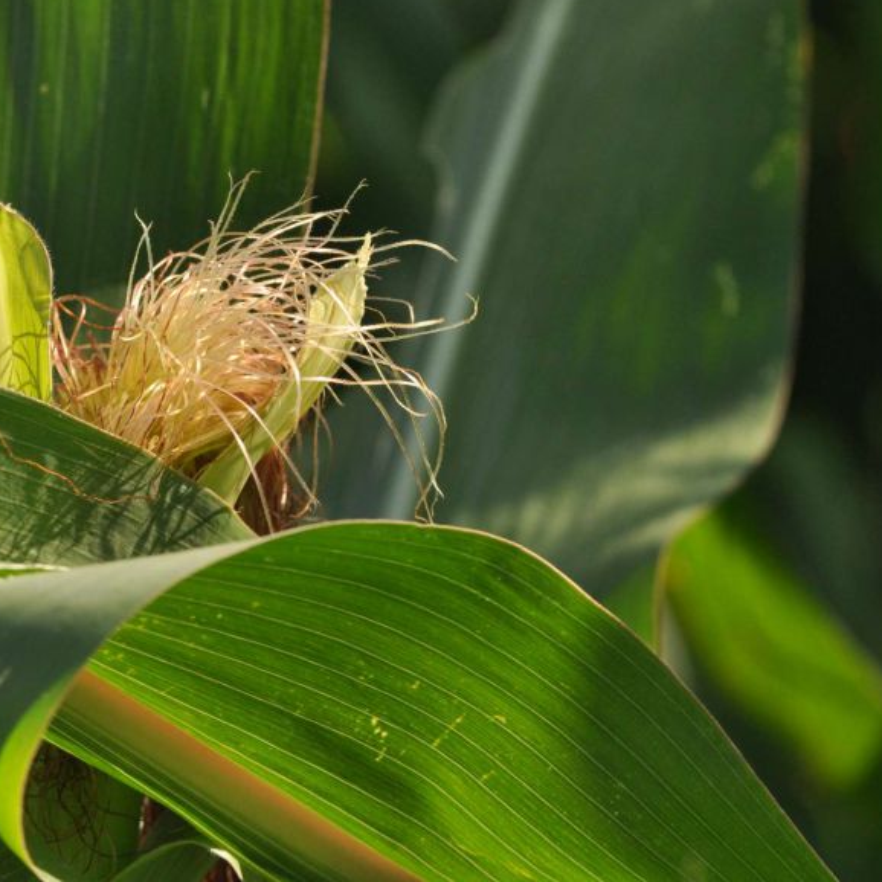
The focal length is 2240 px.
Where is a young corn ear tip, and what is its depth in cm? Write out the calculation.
Location: (244, 347)
Edge pixels: (55, 365), (449, 325)
Span in pixels = sqrt((449 - 55)^2 + (365 - 325)^2) = 396 px
True span ≈ 8.0 cm
Depth = focal length * true span / span in pixels = 2240 * 8.0 / 396 = 45.3 cm
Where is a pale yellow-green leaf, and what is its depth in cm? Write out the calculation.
Location: (305, 377)
Edge pixels: (223, 496), (370, 243)
Span in pixels = sqrt((370 - 223)^2 + (496 - 243)^2) = 293 px
True span ≈ 5.7 cm
Depth = focal length * true span / span in pixels = 2240 * 5.7 / 293 = 43.6 cm
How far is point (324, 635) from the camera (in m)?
0.405
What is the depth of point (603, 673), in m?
0.407
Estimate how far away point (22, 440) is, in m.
0.402
